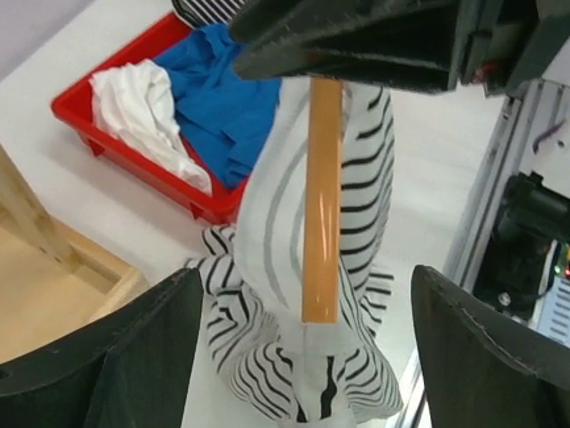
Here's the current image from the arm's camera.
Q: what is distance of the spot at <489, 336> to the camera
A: 9.3 centimeters
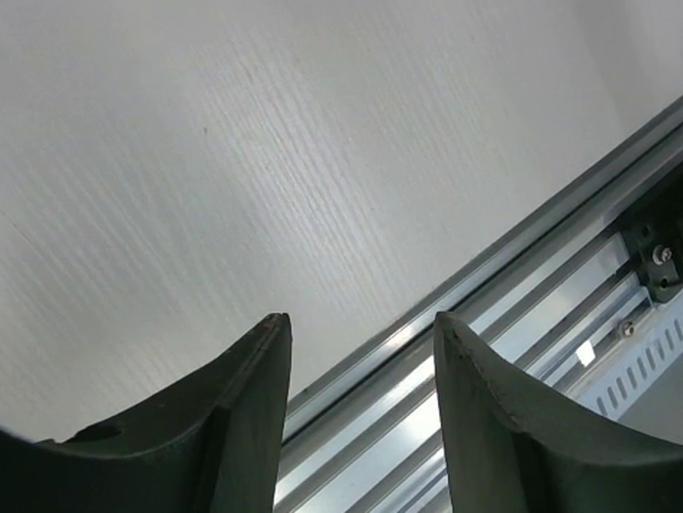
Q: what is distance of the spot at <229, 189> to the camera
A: 25.0 centimeters
